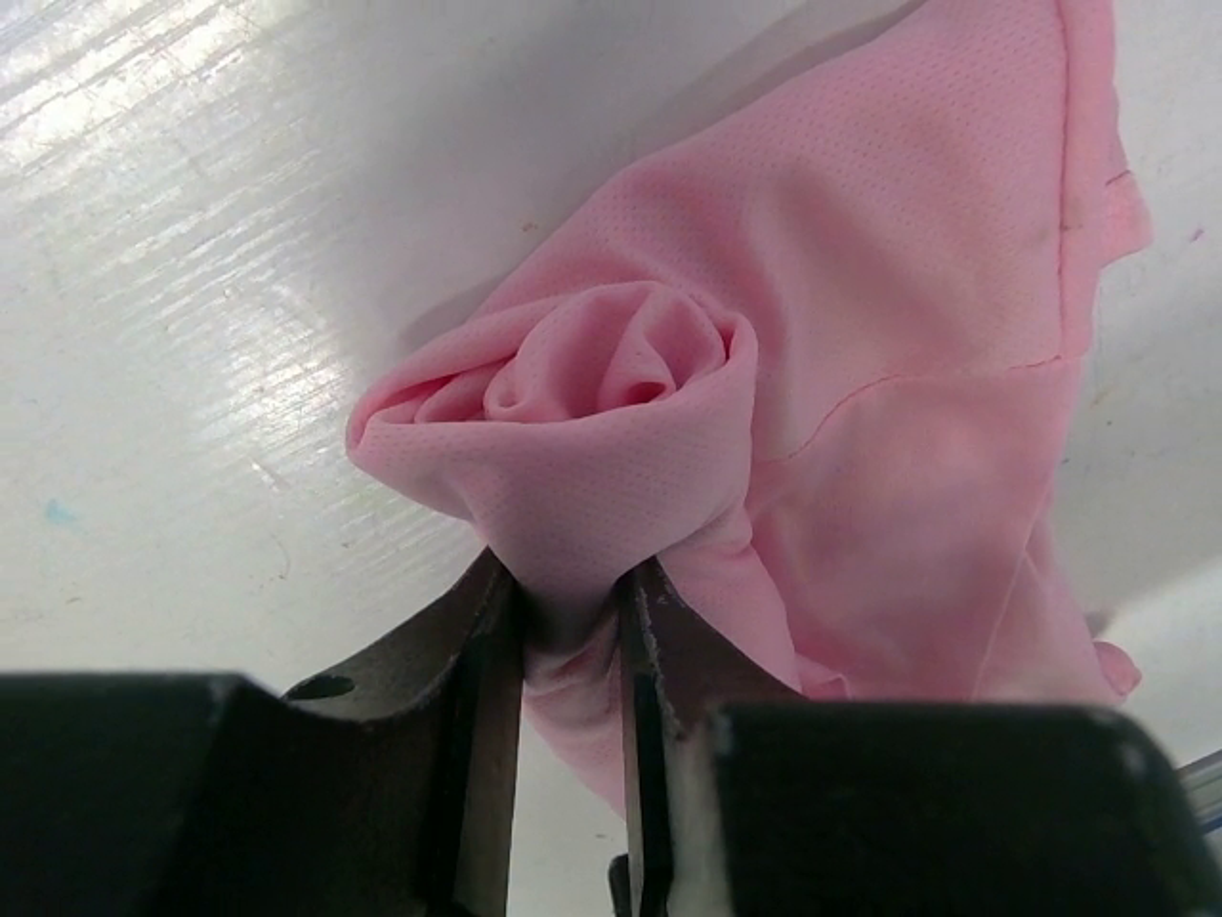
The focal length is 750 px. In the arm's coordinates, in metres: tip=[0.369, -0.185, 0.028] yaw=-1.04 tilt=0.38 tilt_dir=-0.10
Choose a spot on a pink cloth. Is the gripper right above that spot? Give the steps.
Pink cloth: at (783, 371)
Going straight down, the gripper lands at: (578, 552)
Gap right in the image ≈ 0.043 m
Gap up in the image ≈ 0.033 m
Image right, in the arm's axes = (cos(yaw), sin(yaw)) = (cos(-1.04), sin(-1.04)) = (0.506, -0.862)
Image up, in the arm's axes = (-sin(yaw), cos(yaw)) = (0.862, 0.506)
Move = gap right · image right + gap up · image up = 0.043 · (0.506, -0.862) + 0.033 · (0.862, 0.506) = (0.050, -0.020) m
New position = tip + move = (0.369, -0.185) + (0.050, -0.020) = (0.419, -0.205) m
Distance to move = √(0.050² + (-0.020)²) = 0.054 m
Lined up (within 0.02 m)? 0.054 ≥ 0.02, so no
